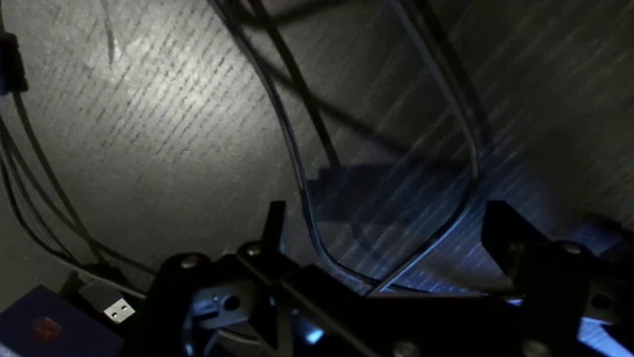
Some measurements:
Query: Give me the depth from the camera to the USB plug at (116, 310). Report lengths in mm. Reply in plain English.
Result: The distance between the lens and the USB plug at (116, 310) is 202 mm.
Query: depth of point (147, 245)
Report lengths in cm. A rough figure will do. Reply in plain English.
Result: Point (147, 245) sits 20 cm from the camera.
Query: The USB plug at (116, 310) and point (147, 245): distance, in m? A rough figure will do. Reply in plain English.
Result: Between the USB plug at (116, 310) and point (147, 245), the distance is 0.04 m.
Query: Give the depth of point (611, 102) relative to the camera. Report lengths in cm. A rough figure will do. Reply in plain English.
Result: The distance from the camera to point (611, 102) is 14 cm.
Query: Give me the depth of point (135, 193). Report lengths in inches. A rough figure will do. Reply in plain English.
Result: Point (135, 193) sits 7 in from the camera.
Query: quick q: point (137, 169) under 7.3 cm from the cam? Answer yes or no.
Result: No.
